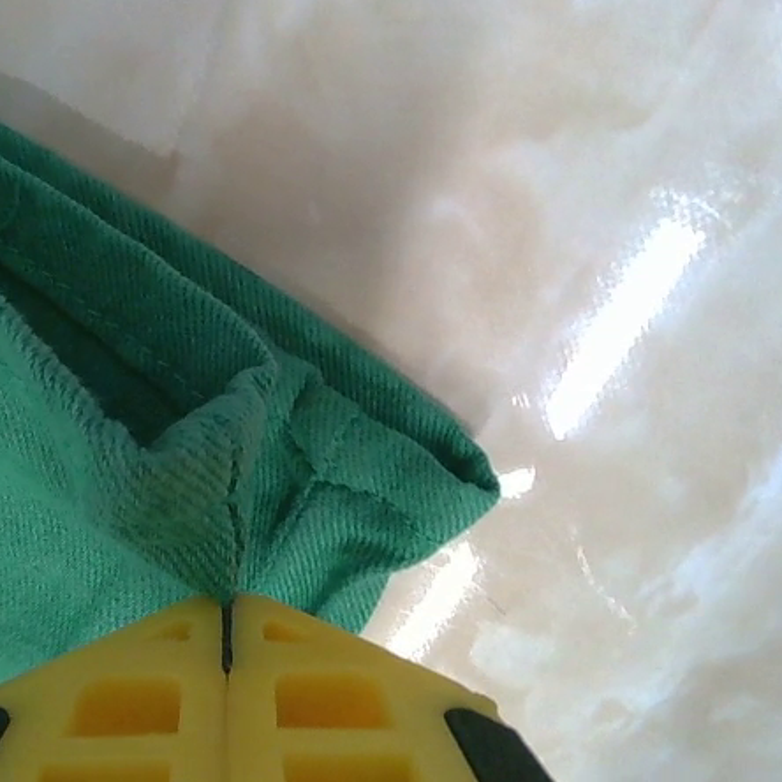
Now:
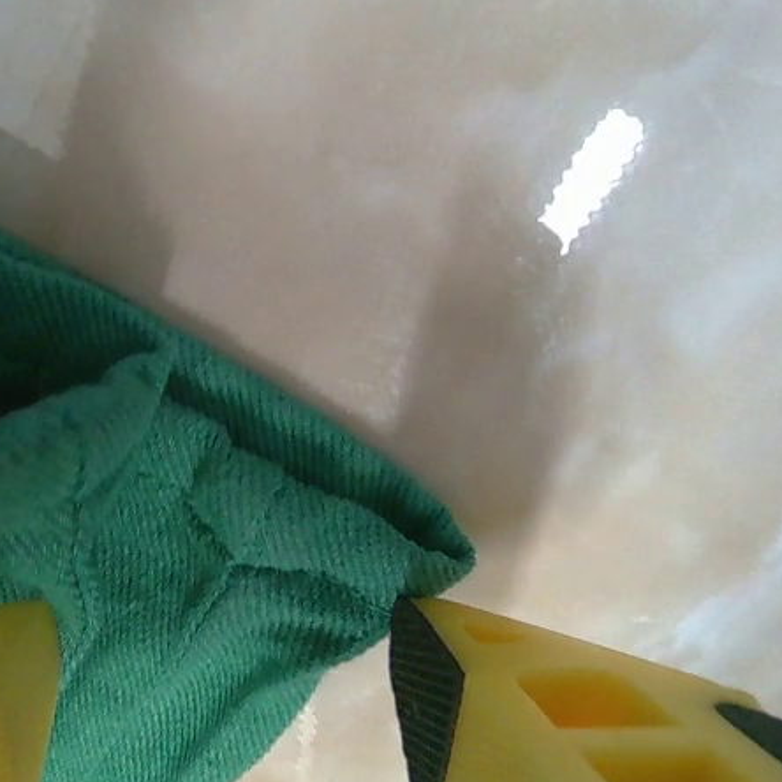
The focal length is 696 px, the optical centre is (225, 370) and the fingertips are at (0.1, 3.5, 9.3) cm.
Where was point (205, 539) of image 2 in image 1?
[297, 459]
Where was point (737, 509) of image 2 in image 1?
[714, 465]
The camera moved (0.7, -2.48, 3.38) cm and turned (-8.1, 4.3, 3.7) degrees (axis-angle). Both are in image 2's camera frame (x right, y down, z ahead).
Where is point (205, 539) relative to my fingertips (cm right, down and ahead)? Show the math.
Match in image 1: (297, 459)
Lens distortion: small
With the camera's turn undone = (297, 459) rotated by (8.1, -4.3, -3.7) degrees = (246, 357)
Disparity in y = 357 - 539 = -182 px
Pixels from centre = 357 - 370 = -13 px
Depth = (focal length * move down - pixels from centre * move ahead) / disparity = (696 * (-2.48) - (-13) * 3.38) / (-182) = (-1726.08 - (-43.94)) / (-182) = -1682.14 / (-182) = 9.2 cm
Right of the camera = (x - centre x) * depth / focal length = (205 - 225) * 9.2 / 696 = -0.3 cm
Down from the camera = (y - centre y) * depth / focal length = (539 - 370) * 9.2 / 696 = 2.2 cm
Offset = (right, down, depth) - fingertips = (-0.3, 2.2, 9.2) - (0.1, 3.5, 9.3) = (-0.4, -1.3, -0.1) cm
If I closed now, would that point be between the fingertips? maybe
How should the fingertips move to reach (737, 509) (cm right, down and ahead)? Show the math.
Match in image 1: (714, 465)
Lens distortion: small
With the camera's turn undone = (714, 465) rotated by (8.1, -4.3, -3.7) degrees = (639, 336)
Disparity in y = 336 - 509 = -173 px
Pixels from centre = 336 - 370 = -34 px
Depth = (focal length * move down - pixels from centre * move ahead) / disparity = (696 * (-2.48) - (-34) * 3.38) / (-173) = (-1726.08 - (-114.92)) / (-173) = -1611.16 / (-173) = 9.3 cm
Right of the camera = (x - centre x) * depth / focal length = (737 - 225) * 9.3 / 696 = 6.8 cm
Down from the camera = (y - centre y) * depth / focal length = (509 - 370) * 9.3 / 696 = 1.9 cm
Offset = (right, down, depth) - fingertips = (6.8, 1.9, 9.3) - (0.1, 3.5, 9.3) = (6.7, -1.6, 0.0) cm
If I closed now, would that point be between the fingertips? no
